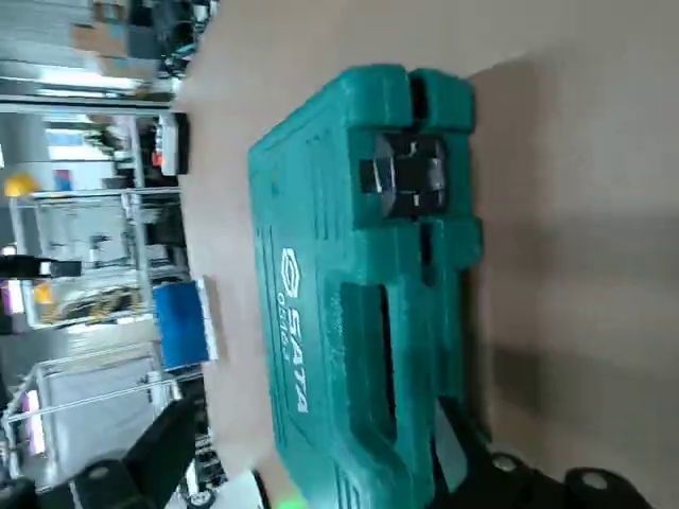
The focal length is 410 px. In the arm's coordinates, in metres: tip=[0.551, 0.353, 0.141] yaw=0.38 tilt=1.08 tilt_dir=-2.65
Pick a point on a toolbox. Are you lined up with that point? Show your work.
Toolbox: pixel (368, 230)
Spot straight below the gripper: (554, 329)
Error right in the picture ≈ -0.062 m
Error up in the picture ≈ 0.052 m
Picture right, in the arm's axes = (cos(yaw), sin(yaw)) = (cos(0.38), sin(0.38)) = (0.929, 0.371)
Picture up, in the arm's axes = (-sin(yaw), cos(yaw)) = (-0.371, 0.929)
Move = error right × picture right + error up × picture up = -0.062 × (0.929, 0.371) + 0.052 × (-0.371, 0.929) = (-0.077, 0.025) m
Target = tip + move = (0.551, 0.353) + (-0.077, 0.025) = (0.474, 0.378) m
Distance to move = √((-0.077)² + 0.025²) = 0.081 m
Lined up (within 0.02 m)? 0.081 ≥ 0.02, so no
